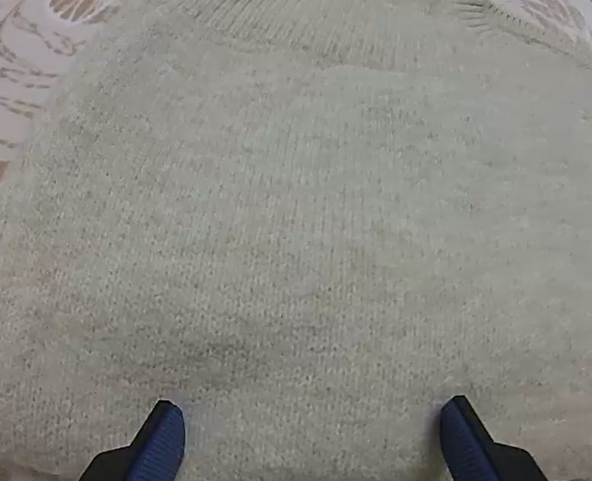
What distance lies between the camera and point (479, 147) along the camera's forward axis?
7.01 inches

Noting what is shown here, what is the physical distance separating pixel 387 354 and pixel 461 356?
0.023 meters

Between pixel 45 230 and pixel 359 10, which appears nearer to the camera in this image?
pixel 45 230

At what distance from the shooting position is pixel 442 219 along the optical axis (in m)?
0.155

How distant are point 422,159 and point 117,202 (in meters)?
0.108

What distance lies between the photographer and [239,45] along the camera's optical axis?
189mm

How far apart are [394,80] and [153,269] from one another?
5.14 inches

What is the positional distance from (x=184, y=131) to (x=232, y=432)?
0.102 metres

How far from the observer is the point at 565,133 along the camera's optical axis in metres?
0.198

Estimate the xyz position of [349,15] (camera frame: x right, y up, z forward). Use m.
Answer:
(0.026, 0.113, 0.215)

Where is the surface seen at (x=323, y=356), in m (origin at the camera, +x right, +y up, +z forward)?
(0.007, -0.032, 0.126)

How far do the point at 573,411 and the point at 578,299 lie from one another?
0.135ft

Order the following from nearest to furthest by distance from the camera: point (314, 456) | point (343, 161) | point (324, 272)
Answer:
1. point (314, 456)
2. point (324, 272)
3. point (343, 161)

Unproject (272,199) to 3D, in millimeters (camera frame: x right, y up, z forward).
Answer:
(-8, 13, 150)

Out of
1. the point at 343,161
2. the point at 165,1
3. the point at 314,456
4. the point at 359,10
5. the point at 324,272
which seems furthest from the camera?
the point at 359,10

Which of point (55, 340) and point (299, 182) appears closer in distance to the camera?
point (55, 340)

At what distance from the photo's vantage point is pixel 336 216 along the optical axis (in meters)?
0.149

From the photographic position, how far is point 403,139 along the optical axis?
6.83 inches

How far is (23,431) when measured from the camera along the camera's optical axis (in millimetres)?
106

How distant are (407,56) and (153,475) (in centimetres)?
19.9

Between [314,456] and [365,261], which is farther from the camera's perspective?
[365,261]

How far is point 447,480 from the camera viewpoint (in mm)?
120

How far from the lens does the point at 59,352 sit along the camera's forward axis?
0.116 m
